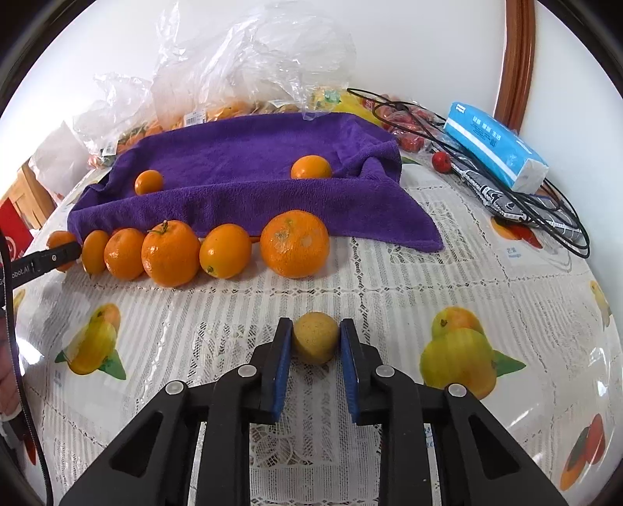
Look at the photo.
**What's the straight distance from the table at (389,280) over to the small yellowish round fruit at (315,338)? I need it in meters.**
I'd say 0.069 meters.

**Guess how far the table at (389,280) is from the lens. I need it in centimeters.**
That's 15.0 centimeters.

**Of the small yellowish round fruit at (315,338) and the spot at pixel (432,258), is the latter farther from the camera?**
yes

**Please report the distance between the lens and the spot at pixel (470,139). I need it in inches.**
I'd estimate 9.9 inches.

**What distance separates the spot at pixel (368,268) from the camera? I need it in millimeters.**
About 157 millimeters from the camera.

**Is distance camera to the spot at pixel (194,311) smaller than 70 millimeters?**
no

